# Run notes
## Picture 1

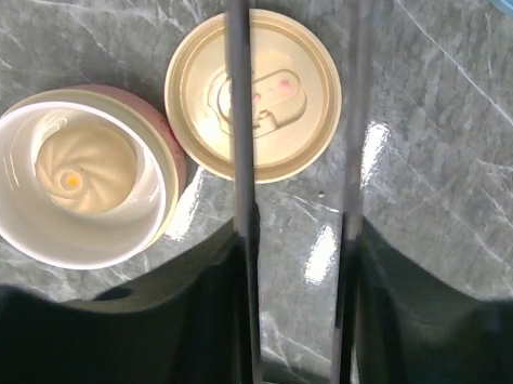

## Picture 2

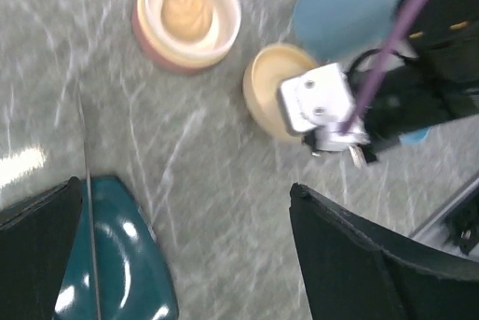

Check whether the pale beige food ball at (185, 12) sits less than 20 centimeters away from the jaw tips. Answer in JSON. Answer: {"answer": false}
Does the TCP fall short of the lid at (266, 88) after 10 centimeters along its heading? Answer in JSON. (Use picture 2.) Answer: {"answer": true}
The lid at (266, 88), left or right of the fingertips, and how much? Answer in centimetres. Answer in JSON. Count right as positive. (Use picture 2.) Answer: {"right_cm": 8.1}
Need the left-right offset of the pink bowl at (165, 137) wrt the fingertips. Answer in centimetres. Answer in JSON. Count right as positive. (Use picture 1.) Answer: {"right_cm": -9.4}
